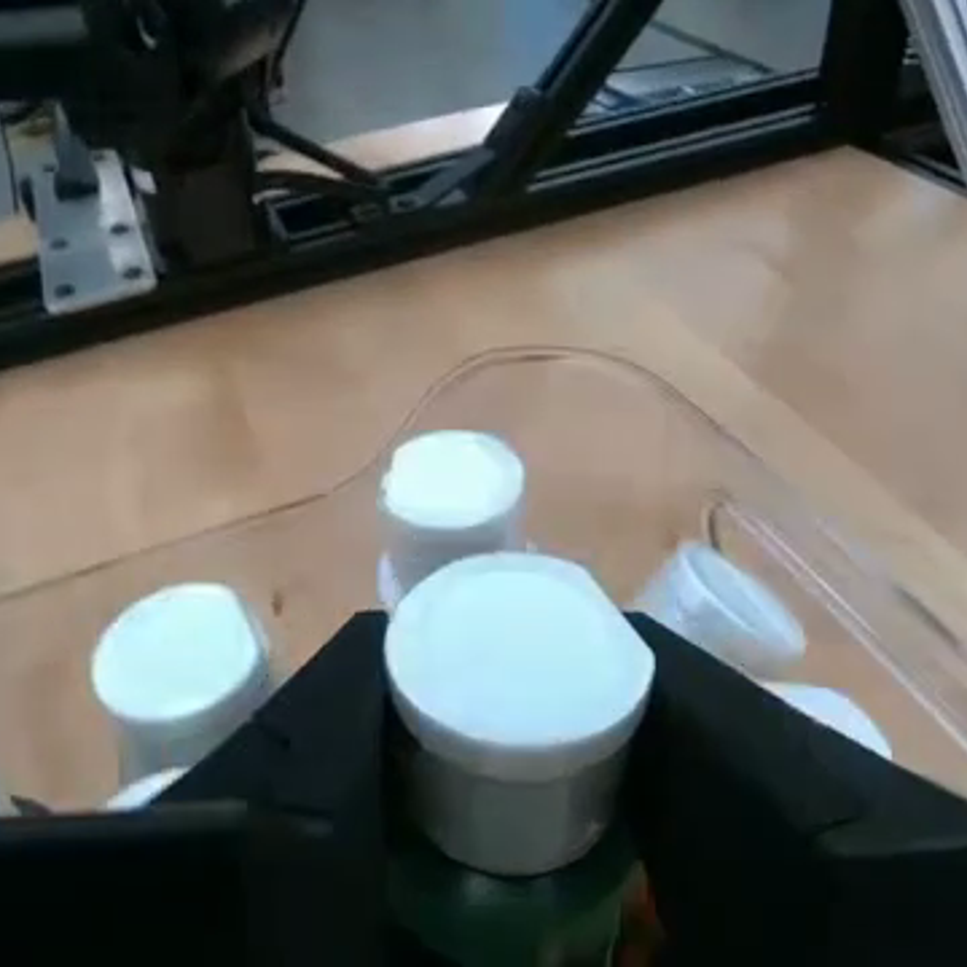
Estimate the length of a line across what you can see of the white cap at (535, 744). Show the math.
Real size: about 3.4 cm
Opposite edges: (497, 554), (560, 865)
Size in pixels = sqrt((560 - 497)^2 + (865 - 554)^2) = 317 px
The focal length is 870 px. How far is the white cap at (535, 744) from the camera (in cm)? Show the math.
Distance from the camera = focal length * real size / size in pixels = 870 * 3.4 / 317 = 9.3 cm
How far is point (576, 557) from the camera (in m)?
0.279
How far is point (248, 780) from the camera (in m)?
0.065
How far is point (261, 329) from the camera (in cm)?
40.1
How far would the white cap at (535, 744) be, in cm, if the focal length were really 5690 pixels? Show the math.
Distance from the camera = focal length * real size / size in pixels = 5690 * 3.4 / 317 = 61.0 cm
